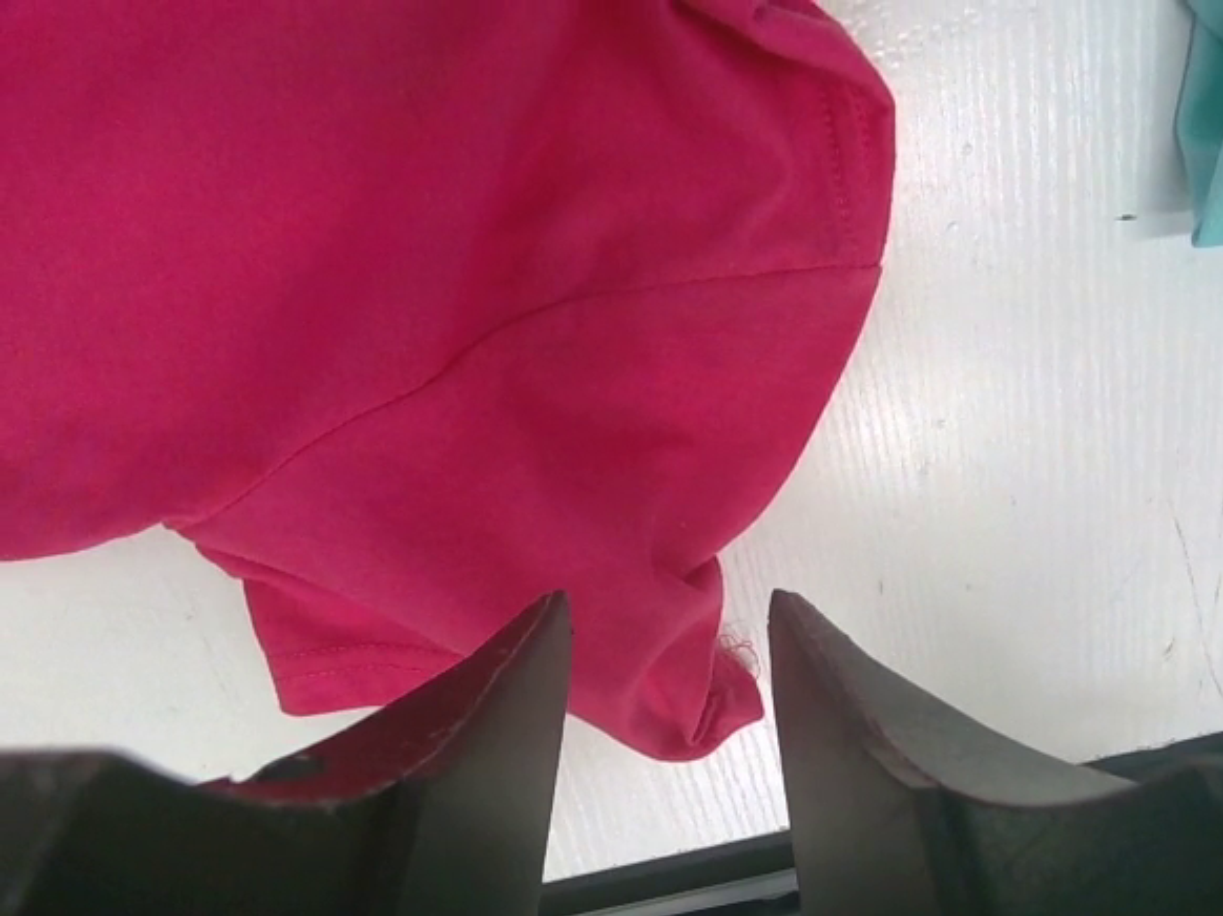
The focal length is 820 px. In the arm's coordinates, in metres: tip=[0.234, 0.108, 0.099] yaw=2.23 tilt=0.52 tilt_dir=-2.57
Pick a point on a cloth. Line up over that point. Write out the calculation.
Cloth: at (454, 309)
Where the gripper would land: (657, 483)
Error right in the image ≈ -0.049 m
Error up in the image ≈ 0.046 m
Image right, in the arm's axes = (cos(yaw), sin(yaw)) = (cos(2.23), sin(2.23)) = (-0.612, 0.790)
Image up, in the arm's axes = (-sin(yaw), cos(yaw)) = (-0.790, -0.612)
Move = error right × image right + error up × image up = -0.049 × (-0.612, 0.790) + 0.046 × (-0.790, -0.612) = (-0.006, -0.067) m
Goal = tip + move = (0.234, 0.108) + (-0.006, -0.067) = (0.228, 0.041) m
Distance to move = √((-0.006)² + (-0.067)²) = 0.067 m
Lined up before the move (within 0.02 m)? 0.067 ≥ 0.02, so no
